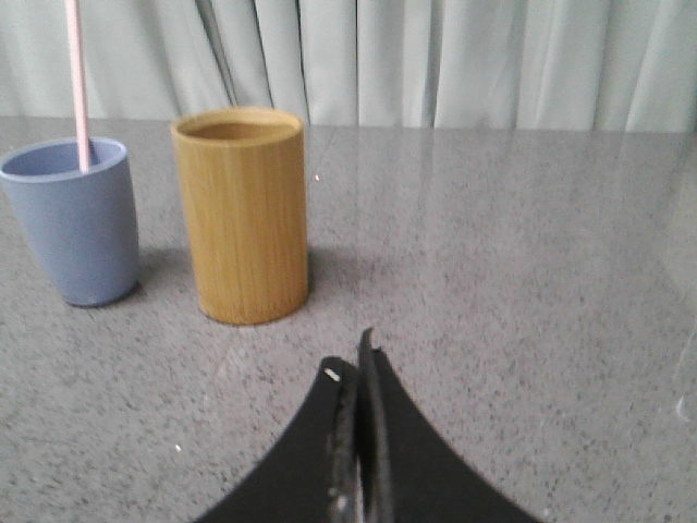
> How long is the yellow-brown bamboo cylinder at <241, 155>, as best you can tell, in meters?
0.146
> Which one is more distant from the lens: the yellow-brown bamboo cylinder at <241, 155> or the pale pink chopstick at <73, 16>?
pale pink chopstick
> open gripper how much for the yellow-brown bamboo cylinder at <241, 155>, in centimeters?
7.6
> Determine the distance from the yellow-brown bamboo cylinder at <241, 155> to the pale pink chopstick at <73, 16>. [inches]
6.9
